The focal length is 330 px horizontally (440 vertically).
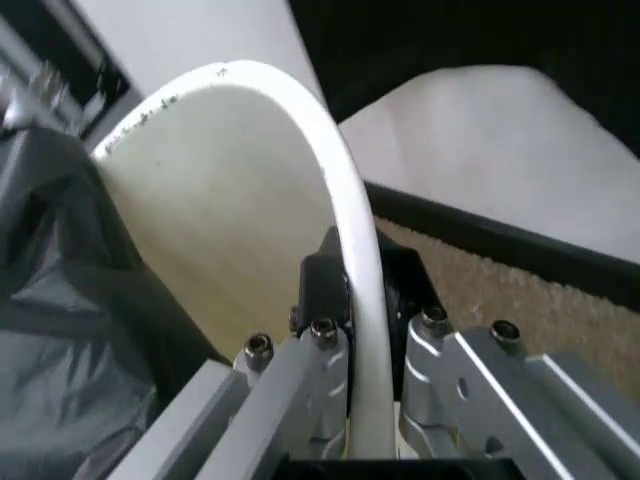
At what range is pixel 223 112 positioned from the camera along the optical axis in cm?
16.4

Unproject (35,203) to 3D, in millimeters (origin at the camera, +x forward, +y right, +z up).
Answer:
(153, -133, 14)

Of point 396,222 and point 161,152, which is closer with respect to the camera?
point 161,152

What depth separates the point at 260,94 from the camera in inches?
5.66

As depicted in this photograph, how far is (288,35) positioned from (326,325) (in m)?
0.36

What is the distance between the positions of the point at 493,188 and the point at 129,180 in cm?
32.9

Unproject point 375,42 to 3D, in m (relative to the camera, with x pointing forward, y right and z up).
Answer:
(0.251, 0.047, 0.116)

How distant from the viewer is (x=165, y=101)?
171 mm

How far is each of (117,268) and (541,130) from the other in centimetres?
31.3

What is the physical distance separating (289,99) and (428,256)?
34.6 centimetres

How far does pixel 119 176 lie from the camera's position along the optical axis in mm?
195

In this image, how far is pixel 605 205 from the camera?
0.27m

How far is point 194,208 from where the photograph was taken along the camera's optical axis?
209 mm

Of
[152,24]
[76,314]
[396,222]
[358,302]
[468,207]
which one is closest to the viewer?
[358,302]

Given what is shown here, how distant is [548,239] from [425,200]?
0.447 ft

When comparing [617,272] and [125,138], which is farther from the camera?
[617,272]

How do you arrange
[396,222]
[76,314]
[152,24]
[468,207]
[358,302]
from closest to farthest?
[358,302]
[76,314]
[468,207]
[396,222]
[152,24]

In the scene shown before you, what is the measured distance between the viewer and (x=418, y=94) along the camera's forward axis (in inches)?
12.65

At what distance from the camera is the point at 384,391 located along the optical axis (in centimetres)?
9.2

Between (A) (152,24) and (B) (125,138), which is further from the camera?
(A) (152,24)

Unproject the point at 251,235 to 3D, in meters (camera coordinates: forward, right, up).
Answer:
(0.215, -0.042, 0.003)

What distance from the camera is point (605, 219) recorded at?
277 millimetres

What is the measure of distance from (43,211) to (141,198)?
0.05m
